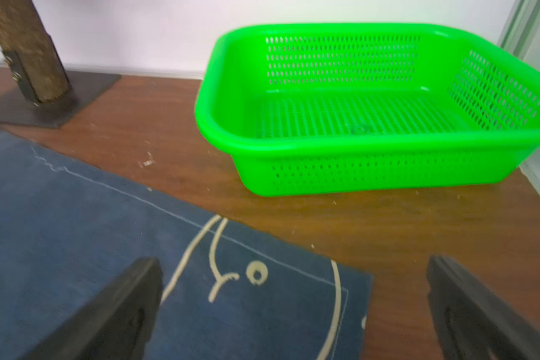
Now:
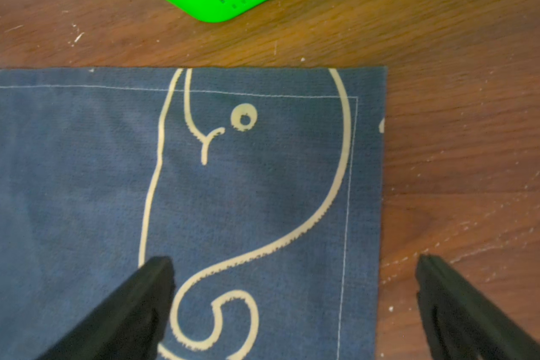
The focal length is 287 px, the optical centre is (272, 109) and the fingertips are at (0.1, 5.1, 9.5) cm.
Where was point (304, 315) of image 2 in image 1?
out of view
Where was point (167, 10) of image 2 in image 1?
[222, 172]
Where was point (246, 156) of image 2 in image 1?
[250, 306]
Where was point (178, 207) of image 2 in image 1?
[172, 334]
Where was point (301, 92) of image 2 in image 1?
[306, 270]
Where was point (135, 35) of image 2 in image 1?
[192, 178]
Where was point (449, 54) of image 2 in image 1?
[418, 284]
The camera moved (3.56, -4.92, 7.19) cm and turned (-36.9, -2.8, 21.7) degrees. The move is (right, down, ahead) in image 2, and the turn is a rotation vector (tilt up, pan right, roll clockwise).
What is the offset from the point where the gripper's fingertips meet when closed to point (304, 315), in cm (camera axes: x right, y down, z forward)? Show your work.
In image 1: out of view, so can't triangulate
Depth ≈ 15.2 cm
Right of the camera ≈ 1.7 cm
Down from the camera ≈ 10.2 cm
From the fingertips = (right, down, depth) − fingertips = (1.7, 10.2, 15.2) − (0.1, 5.1, 9.5) = (1.6, 5.1, 5.7) cm
If I closed now, would that point be between the fingertips? no
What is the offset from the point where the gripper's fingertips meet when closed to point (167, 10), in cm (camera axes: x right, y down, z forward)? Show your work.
In image 1: (222, 172)
Lens distortion: small
With the camera's turn undone = (222, 172) rotated by (36.9, 2.8, -21.7) degrees = (225, -4)
Shift in x = 225 − 167 = 58 px
Pixels from centre = 225 − 272 = -47 px
Depth = (focal length × move right − pixels from centre × move ahead) / shift = (287 × 3.56 − (-47) × 7.19) / 58 = (1021.72 − (-337.93)) / 58 = 1359.65 / 58 = 23.4 cm
Right of the camera ≈ -8.6 cm
Down from the camera ≈ -7.5 cm
From the fingertips = (right, down, depth) − fingertips = (-8.6, -7.5, 23.4) − (0.1, 5.1, 9.5) = (-8.7, -12.6, 13.9) cm
If I closed now, would that point be between the fingertips? no
